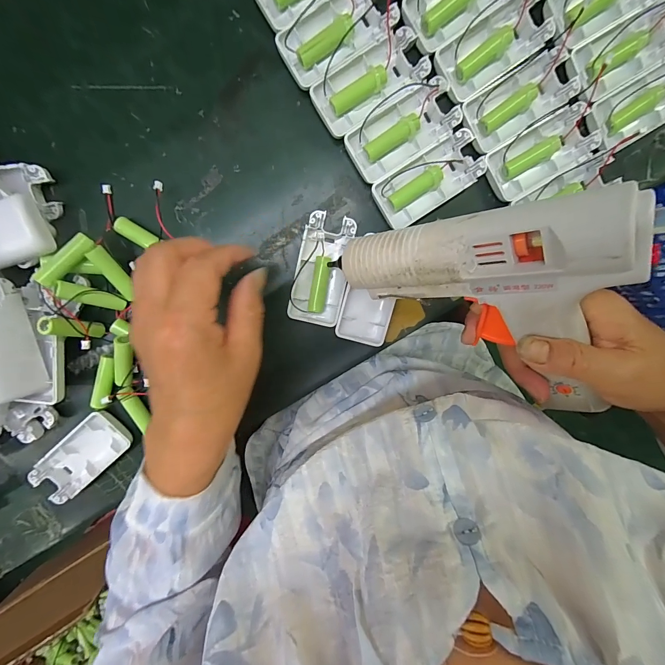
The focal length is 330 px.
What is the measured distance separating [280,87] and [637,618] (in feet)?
1.275

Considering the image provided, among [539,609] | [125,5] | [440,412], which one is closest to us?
[539,609]

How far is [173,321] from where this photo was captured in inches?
7.20

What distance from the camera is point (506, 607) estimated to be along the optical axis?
15.4 cm

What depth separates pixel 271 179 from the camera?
0.292 metres

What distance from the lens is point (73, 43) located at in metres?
0.272

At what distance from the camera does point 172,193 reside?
0.291 m

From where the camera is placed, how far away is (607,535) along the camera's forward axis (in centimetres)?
15.1

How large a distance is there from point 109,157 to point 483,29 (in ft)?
1.073

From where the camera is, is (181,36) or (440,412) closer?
(440,412)

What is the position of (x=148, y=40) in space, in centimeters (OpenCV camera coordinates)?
(-15.0, -23.8, 27.1)

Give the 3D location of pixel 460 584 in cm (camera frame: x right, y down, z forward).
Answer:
(6.0, 11.9, 15.7)

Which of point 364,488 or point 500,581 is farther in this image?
point 364,488

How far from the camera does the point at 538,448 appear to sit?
19.3 centimetres

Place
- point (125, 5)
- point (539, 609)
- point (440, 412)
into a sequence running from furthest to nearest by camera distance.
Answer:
point (125, 5), point (440, 412), point (539, 609)

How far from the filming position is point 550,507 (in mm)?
178

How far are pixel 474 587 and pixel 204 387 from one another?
17.0 cm

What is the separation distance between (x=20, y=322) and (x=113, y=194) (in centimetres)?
12.9

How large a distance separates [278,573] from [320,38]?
15.14 inches

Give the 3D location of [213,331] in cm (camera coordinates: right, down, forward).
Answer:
(-6.9, 0.0, 19.3)

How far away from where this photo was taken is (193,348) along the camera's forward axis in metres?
0.185

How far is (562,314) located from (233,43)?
0.323m

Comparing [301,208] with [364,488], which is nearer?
[364,488]
